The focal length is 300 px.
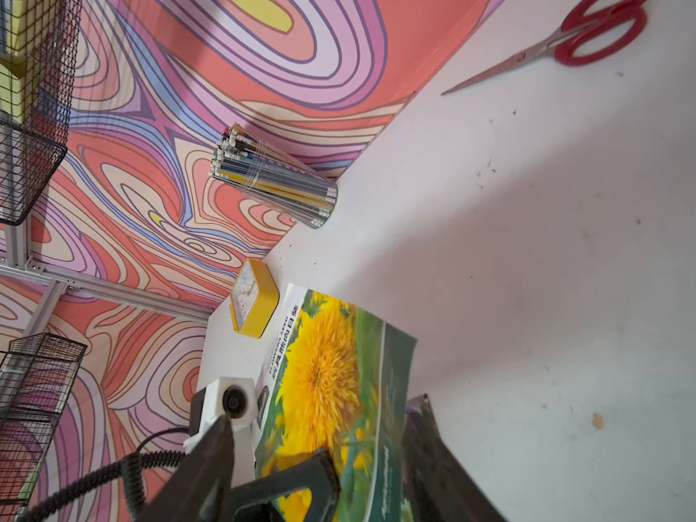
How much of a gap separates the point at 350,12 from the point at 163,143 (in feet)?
1.17

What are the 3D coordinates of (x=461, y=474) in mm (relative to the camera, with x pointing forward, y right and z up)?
(75, 26, -47)

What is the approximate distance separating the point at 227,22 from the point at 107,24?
0.16 metres

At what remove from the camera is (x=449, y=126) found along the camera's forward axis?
35.8 centimetres

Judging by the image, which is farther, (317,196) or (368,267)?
(317,196)

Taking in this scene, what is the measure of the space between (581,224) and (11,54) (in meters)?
0.45

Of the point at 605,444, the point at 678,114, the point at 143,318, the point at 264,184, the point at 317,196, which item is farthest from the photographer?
the point at 143,318

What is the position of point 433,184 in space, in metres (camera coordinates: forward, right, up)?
(0.350, 0.094, 0.081)

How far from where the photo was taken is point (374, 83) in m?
0.45

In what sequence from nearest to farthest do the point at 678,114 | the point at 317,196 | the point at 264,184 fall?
the point at 678,114, the point at 264,184, the point at 317,196

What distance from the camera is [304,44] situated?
1.318ft

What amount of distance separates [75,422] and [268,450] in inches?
28.44

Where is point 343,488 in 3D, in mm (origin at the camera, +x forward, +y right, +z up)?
(146, -3, -101)

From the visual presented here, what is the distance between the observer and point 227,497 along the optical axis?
0.220 ft

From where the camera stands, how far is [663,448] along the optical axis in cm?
17.2

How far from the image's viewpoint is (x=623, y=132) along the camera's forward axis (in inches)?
8.98

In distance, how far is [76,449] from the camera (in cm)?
59.7

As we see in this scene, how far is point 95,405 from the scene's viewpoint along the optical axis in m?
0.65

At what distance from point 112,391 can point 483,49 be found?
944mm

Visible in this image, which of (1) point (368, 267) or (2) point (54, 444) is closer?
(1) point (368, 267)

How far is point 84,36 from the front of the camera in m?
0.37

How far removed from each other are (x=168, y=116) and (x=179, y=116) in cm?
1.7

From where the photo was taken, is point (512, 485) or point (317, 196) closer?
point (512, 485)
